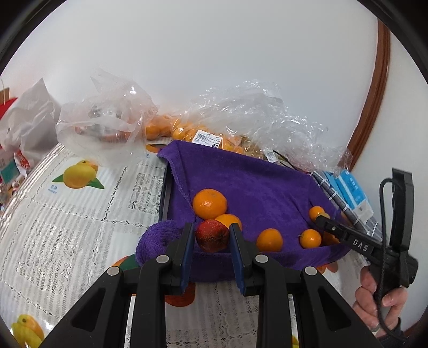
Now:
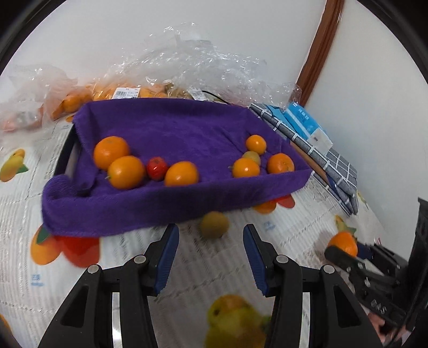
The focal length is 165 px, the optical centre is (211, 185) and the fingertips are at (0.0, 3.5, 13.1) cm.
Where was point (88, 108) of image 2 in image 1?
[178, 148]
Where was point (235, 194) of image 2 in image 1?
[303, 261]
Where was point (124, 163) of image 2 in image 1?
[228, 221]
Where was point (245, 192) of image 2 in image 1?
[310, 260]
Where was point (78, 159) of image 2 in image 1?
[170, 200]
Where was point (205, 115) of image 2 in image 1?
[275, 177]
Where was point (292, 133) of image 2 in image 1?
[344, 204]
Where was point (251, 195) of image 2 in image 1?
[312, 262]
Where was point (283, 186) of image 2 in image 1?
[333, 255]
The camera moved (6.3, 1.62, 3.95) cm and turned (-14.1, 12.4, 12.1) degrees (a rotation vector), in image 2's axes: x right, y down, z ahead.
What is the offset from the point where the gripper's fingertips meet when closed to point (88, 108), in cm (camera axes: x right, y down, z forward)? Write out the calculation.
Match in image 1: (178, 148)
Lens distortion: too large to triangulate
Estimated depth ~ 17.8 cm
Right of the camera ~ -18.6 cm
Down from the camera ~ -11.8 cm
From the fingertips = (right, down, depth) - fingertips = (-18.6, -11.8, 17.8) - (0.0, 3.5, 13.1) = (-18.6, -15.3, 4.7) cm
Between the fingers? no
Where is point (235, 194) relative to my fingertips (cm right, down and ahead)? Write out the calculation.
Match in image 1: (303, 261)
Lens distortion: too large to triangulate
Estimated depth ~ 15.6 cm
Right of the camera = (x - centre x) * depth / focal length = (235 - 211) * 15.6 / 165 = 2.3 cm
Down from the camera = (y - centre y) * depth / focal length = (194 - 185) * 15.6 / 165 = 0.9 cm
From the fingertips = (right, down, depth) - fingertips = (2.3, 0.9, 15.6) - (0.0, 3.5, 13.1) = (2.3, -2.6, 2.5) cm
Between the fingers? no
